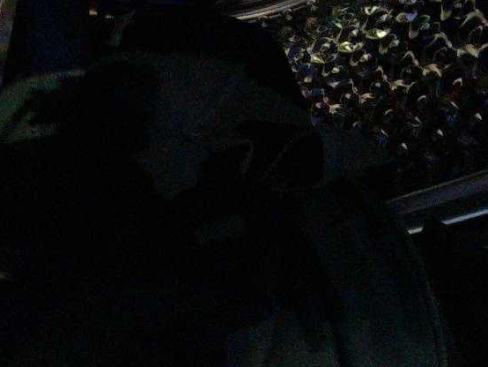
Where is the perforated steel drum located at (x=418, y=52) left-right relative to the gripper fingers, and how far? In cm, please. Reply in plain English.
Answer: Compared with the fingertips, the perforated steel drum located at (x=418, y=52) sits off to the side by 15.5 centimeters right.
